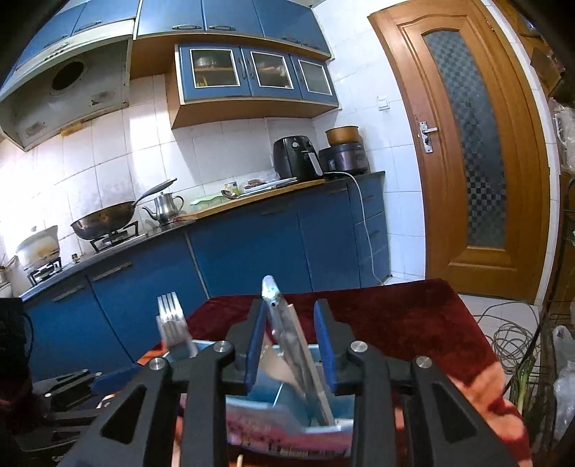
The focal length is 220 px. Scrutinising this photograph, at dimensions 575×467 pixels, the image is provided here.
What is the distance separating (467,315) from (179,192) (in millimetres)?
1258

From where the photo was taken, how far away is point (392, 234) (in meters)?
1.42

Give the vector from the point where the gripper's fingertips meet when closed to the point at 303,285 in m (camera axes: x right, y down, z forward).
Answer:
(0.071, 0.129, 0.868)

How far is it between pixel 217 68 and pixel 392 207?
1.34 metres

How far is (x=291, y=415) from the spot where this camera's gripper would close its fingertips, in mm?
73

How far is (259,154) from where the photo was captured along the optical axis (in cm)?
131.8

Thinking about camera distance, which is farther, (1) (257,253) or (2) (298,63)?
(2) (298,63)

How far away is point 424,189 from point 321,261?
74.5 cm

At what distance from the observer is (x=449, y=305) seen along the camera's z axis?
289mm

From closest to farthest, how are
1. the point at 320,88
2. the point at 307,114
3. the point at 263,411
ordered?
the point at 263,411
the point at 320,88
the point at 307,114

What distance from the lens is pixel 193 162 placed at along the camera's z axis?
3.558 feet

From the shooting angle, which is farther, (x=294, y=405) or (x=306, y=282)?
(x=306, y=282)

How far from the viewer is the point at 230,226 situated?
0.75m

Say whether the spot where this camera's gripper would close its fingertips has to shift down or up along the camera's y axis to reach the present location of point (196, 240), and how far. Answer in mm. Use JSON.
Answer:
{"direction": "up", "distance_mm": 65}

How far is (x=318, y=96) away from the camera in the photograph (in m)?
1.18

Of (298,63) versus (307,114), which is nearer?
(298,63)

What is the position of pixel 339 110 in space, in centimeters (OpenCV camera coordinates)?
(37.2, -100.9, 133.5)

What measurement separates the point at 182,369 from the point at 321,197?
3.273 feet

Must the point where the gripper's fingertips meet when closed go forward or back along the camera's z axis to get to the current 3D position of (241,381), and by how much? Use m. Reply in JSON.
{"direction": "back", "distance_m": 0.064}

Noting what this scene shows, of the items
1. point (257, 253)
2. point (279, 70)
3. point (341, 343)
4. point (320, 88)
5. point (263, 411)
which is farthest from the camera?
point (320, 88)

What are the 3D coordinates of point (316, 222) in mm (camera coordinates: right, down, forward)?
(128, -125, 1001)

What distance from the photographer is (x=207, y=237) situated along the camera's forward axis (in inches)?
27.90

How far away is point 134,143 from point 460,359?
142.5cm

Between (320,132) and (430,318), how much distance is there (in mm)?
1638

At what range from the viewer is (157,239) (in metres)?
0.60

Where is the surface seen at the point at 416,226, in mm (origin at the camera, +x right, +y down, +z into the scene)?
(835, -147, 1254)

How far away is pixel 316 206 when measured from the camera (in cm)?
99.4
